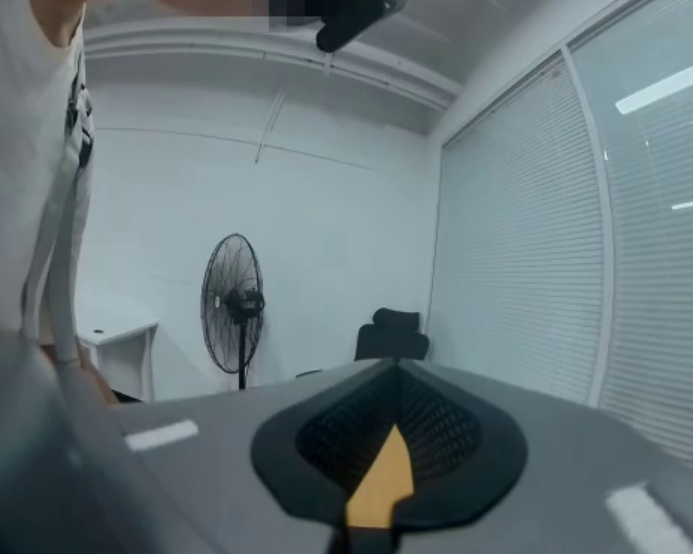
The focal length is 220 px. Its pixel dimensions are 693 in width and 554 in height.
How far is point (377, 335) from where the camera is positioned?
5.276 feet

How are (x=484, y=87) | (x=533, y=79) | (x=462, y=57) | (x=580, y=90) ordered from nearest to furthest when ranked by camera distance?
(x=580, y=90)
(x=533, y=79)
(x=484, y=87)
(x=462, y=57)

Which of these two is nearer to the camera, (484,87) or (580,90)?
(580,90)

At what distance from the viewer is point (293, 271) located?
64.63 inches

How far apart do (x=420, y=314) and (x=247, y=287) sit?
1.211 meters

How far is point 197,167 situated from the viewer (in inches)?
60.32

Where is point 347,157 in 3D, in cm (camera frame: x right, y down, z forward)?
(-2.2, -95.9, 168.4)

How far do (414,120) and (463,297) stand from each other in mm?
1738

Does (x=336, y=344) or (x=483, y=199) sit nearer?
(x=483, y=199)

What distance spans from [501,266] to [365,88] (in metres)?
1.993

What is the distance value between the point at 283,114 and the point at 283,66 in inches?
22.81

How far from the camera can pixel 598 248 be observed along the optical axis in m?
0.431

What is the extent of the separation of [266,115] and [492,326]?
85.68 inches

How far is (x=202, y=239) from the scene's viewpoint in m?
1.554

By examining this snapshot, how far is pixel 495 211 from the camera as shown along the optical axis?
918 millimetres

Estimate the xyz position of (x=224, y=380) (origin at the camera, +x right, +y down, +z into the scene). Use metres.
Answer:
(-0.904, 0.753, 1.568)

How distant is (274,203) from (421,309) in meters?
1.337

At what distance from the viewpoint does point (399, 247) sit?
1.741 m

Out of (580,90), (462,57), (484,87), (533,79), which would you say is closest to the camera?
(580,90)

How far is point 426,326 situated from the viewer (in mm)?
1506

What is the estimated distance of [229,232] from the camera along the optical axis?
5.190ft

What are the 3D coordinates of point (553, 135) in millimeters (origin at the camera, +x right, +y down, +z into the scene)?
(803, -563, 552)

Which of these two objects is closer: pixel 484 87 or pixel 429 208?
pixel 484 87
